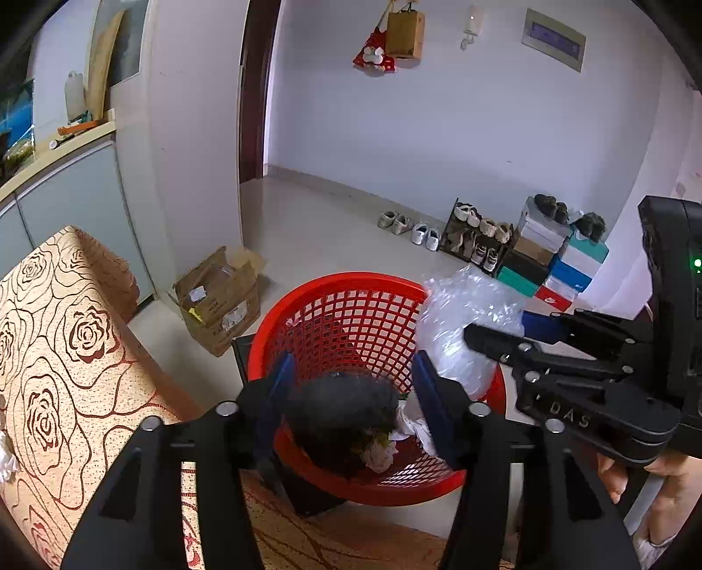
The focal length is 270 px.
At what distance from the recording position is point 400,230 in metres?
1.59

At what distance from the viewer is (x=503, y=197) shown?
1.38 metres

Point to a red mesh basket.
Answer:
[351, 307]

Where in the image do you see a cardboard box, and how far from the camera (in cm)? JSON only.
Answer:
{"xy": [220, 298], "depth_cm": 76.5}

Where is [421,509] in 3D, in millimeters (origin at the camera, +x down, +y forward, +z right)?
(632, 573, 205)

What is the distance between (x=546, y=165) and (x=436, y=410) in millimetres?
1687

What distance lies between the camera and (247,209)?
1591 mm

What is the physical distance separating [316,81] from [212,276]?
151.2 centimetres

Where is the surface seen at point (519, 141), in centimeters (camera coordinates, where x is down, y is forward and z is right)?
(-84.5, 113.5, 95.0)

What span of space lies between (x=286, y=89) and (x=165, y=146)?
1.53 metres

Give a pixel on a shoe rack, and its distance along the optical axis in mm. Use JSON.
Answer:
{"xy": [476, 239], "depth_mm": 1413}

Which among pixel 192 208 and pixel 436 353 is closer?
pixel 436 353

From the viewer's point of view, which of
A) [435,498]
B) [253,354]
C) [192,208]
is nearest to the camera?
[435,498]

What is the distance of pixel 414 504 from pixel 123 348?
224 millimetres

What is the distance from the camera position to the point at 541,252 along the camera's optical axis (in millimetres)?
1281

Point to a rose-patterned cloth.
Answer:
(57,351)

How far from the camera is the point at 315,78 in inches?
55.39

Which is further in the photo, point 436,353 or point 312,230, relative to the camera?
point 312,230

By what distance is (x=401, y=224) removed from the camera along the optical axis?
158.3 centimetres

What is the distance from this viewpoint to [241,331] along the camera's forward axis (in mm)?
925

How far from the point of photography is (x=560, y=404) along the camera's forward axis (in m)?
0.07
